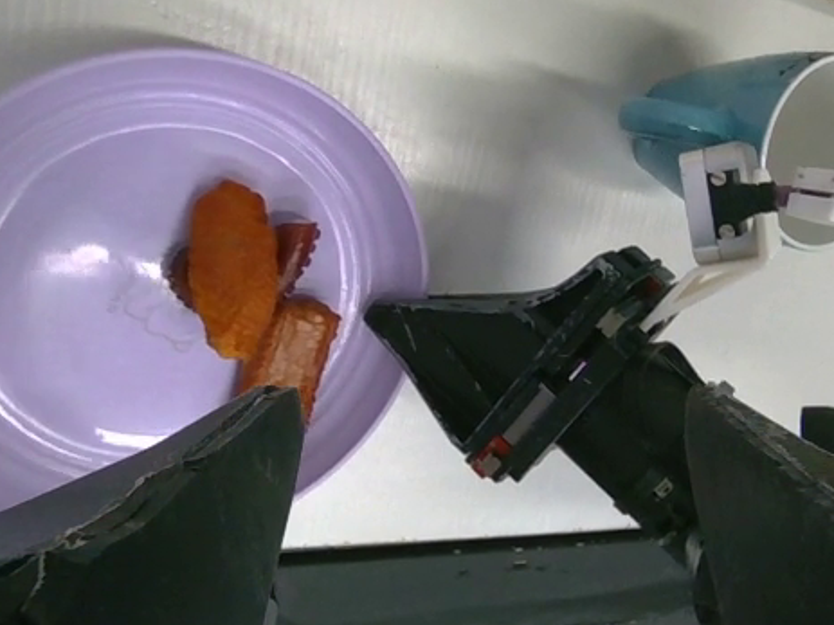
> Along the horizontal axis of the image, is the mug at (692,110) left or right of the purple plate at (45,361)?
Right.
> quick one: in the image, would the mug at (692,110) go down or up to get to the purple plate at (45,361)?
Down.
